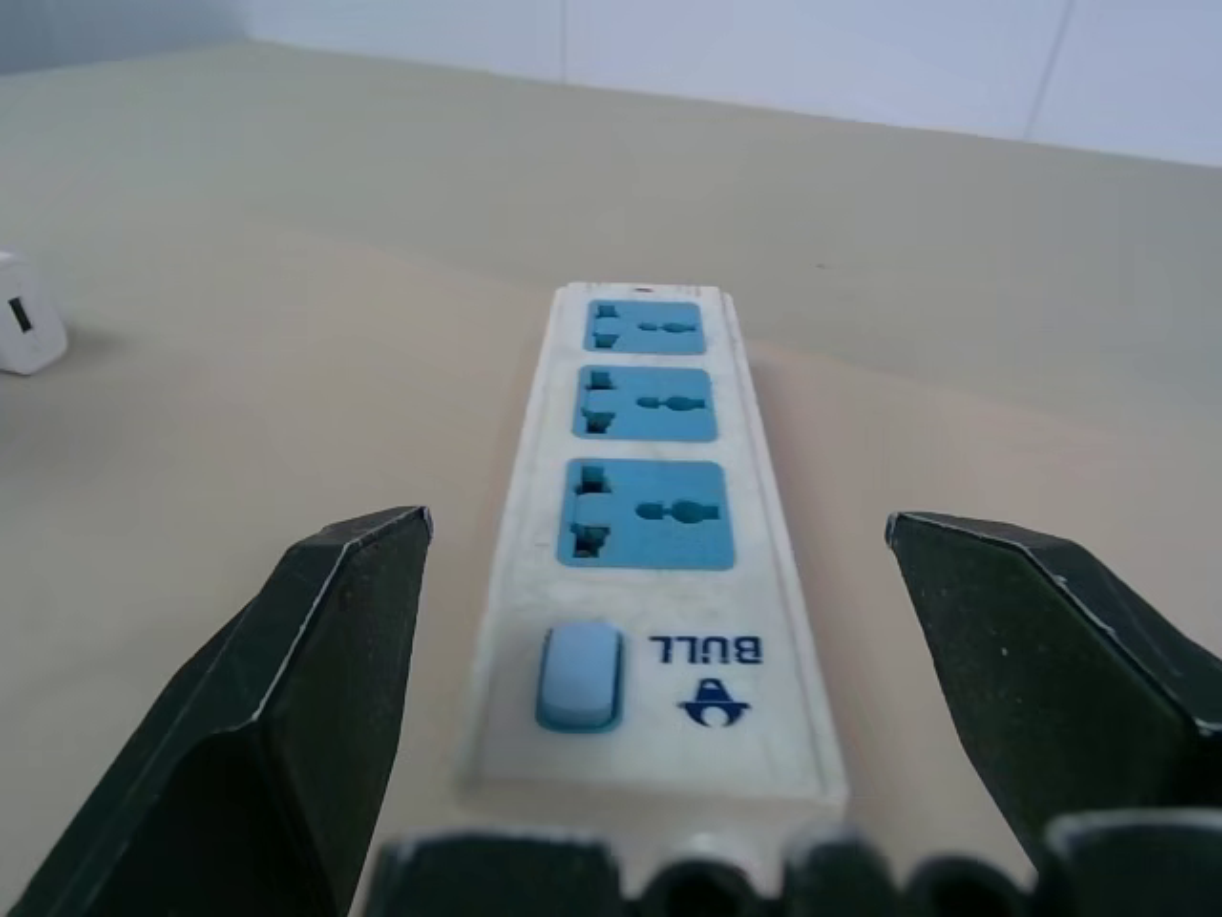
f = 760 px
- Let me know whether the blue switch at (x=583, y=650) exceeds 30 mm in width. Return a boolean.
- false
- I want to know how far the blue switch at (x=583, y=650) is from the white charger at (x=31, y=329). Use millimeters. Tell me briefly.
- They're about 250 mm apart.
